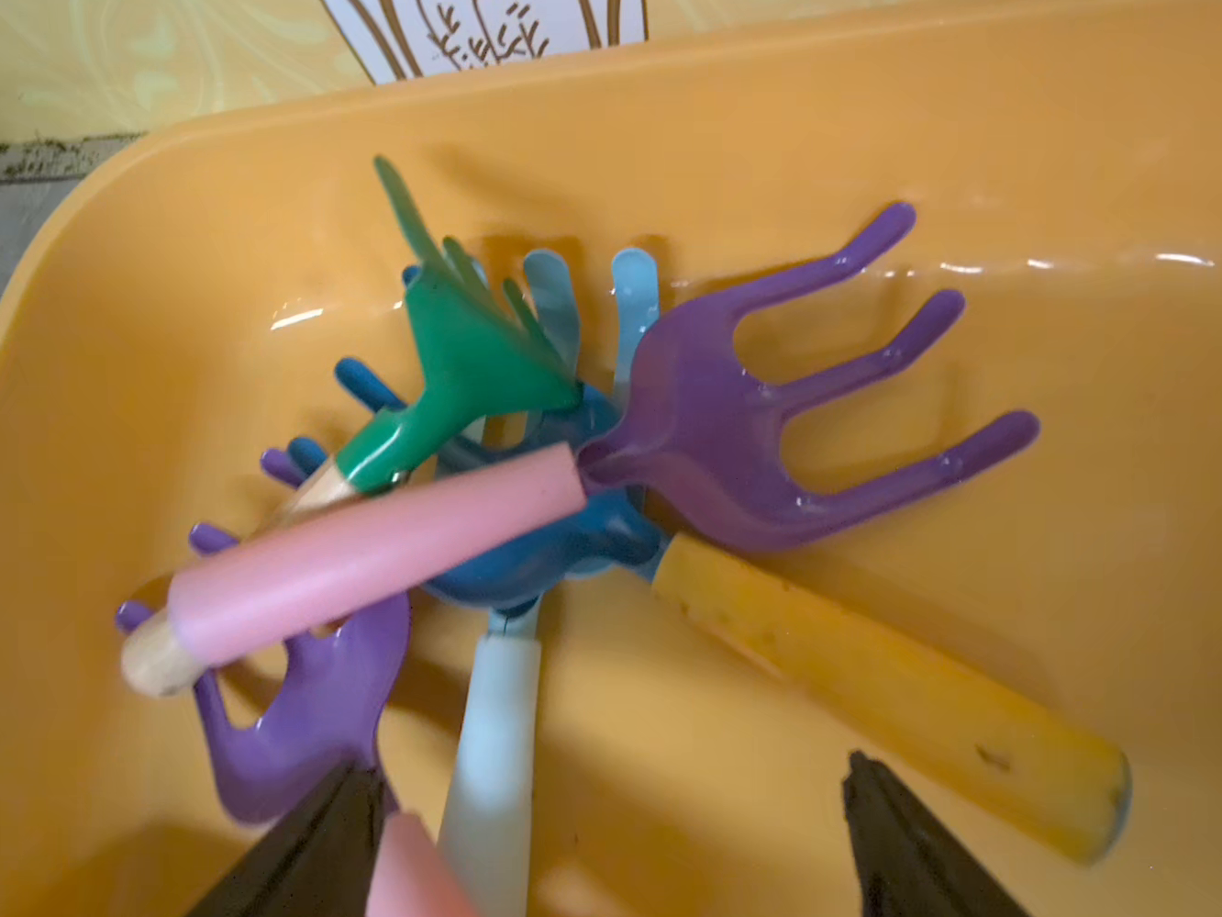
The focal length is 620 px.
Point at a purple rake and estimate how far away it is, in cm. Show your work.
Pixel: (733, 451)
Edges: (629, 485), (944, 335)
Apparent size = √((944 − 629)² + (485 − 335)²) = 349 px
Physical size ≈ 9.7 cm
Depth = focal length × physical size ÷ apparent size = 620 × 9.7 ÷ 349 = 17.2 cm
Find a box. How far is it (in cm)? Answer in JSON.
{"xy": [1127, 174], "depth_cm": 16.1}
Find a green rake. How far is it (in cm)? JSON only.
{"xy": [466, 362], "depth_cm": 15.5}
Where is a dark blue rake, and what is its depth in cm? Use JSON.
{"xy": [536, 553], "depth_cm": 16.2}
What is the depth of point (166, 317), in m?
0.20
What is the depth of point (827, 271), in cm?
18.3
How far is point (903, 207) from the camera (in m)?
0.17
